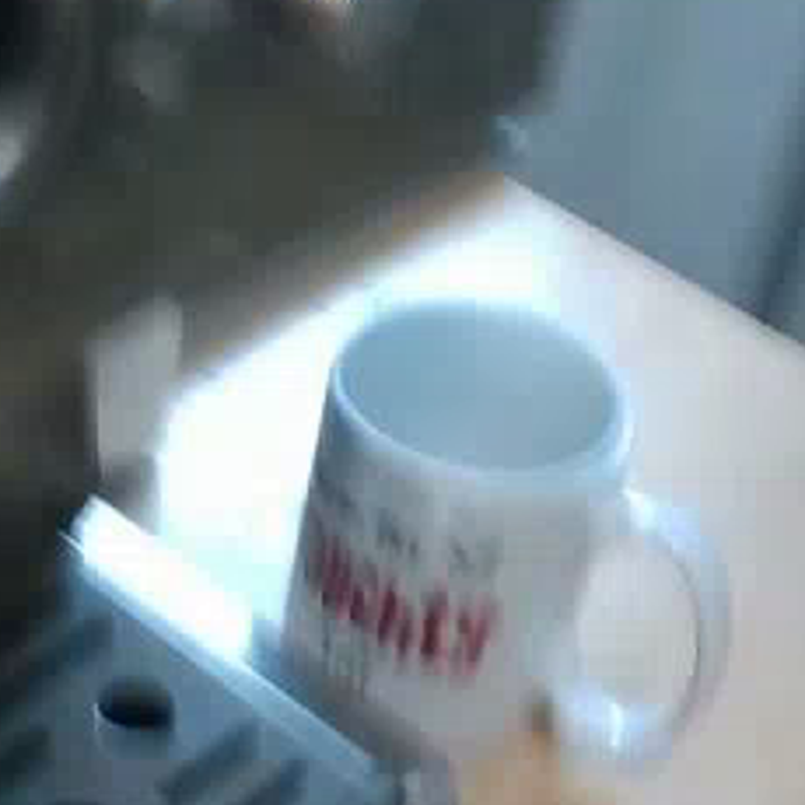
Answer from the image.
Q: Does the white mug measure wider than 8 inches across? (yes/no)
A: no
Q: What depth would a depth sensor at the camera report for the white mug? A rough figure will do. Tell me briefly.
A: Roughly 24 inches from the viewpoint.
